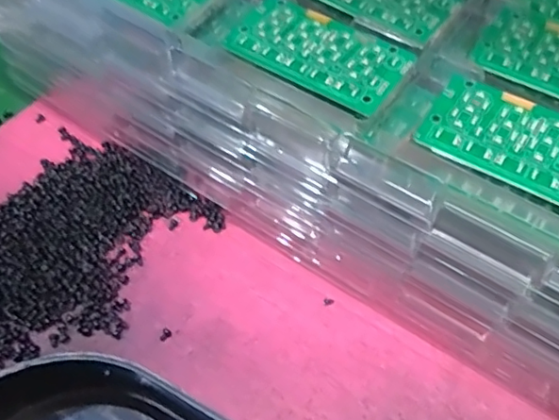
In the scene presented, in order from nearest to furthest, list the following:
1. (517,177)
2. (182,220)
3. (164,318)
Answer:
(517,177)
(164,318)
(182,220)

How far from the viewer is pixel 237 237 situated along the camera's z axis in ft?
1.14

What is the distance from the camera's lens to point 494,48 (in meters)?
0.31

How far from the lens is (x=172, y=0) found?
32.1cm

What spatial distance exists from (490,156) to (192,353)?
178mm

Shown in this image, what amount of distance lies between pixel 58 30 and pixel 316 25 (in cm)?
15.5

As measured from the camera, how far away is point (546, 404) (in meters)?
0.29

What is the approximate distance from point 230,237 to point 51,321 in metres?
0.11

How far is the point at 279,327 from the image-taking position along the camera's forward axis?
1.030ft

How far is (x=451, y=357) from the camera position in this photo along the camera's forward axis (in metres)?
0.31

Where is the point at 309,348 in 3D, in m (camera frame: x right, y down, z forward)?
(0.016, 0.072, 0.308)

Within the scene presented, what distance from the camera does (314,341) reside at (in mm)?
311

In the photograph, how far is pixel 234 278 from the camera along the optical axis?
0.33 meters

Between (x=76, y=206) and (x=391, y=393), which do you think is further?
(x=76, y=206)

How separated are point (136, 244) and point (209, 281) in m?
0.05

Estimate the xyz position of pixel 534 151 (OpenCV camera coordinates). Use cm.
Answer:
(11.7, -2.7, 26.1)

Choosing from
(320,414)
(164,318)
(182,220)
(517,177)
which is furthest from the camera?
(182,220)

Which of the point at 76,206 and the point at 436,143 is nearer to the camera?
the point at 436,143

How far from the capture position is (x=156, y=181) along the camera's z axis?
0.37 m

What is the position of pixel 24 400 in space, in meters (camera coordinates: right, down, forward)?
(-0.114, 0.085, 0.268)

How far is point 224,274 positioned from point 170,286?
3.1cm

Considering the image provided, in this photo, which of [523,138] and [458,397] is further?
[458,397]

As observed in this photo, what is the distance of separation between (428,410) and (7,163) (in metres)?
0.30
